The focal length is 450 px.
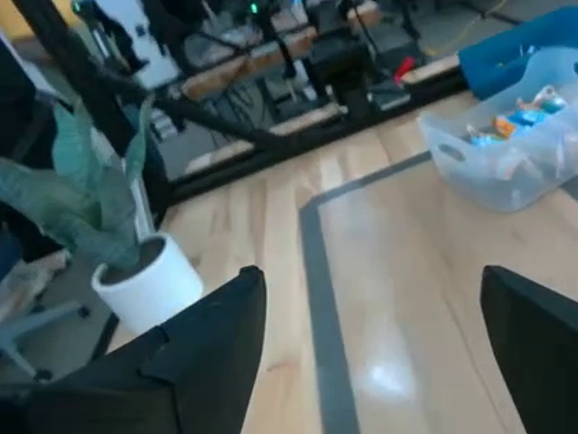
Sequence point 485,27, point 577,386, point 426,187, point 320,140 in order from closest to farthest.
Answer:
point 577,386, point 426,187, point 320,140, point 485,27

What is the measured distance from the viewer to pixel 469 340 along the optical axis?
1.078 feet

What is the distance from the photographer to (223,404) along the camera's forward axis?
0.080 metres

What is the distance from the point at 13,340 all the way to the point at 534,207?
2515mm

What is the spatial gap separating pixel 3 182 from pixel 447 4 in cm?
469.6

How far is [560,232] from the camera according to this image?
1.216ft

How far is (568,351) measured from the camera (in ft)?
0.226

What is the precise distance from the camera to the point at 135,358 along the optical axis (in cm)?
6.6

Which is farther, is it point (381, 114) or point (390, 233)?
point (381, 114)

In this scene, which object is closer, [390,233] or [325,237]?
[390,233]

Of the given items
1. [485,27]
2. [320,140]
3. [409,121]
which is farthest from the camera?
[485,27]

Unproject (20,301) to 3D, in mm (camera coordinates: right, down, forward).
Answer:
(-1461, 463, 2647)

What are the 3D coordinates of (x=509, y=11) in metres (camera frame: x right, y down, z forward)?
(1.817, -1.696, 3.502)

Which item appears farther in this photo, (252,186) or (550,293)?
(252,186)

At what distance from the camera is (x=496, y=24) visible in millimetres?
3359

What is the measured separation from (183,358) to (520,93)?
0.556 metres

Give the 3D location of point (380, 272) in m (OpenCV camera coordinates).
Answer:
(0.090, 0.054, 0.434)

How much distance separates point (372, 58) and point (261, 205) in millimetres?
283

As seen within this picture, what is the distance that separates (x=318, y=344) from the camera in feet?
1.293

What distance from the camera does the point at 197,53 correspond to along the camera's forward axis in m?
1.910

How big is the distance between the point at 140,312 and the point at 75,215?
0.122 meters

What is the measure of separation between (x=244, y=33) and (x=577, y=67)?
158.0 cm

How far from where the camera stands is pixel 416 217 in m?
0.482
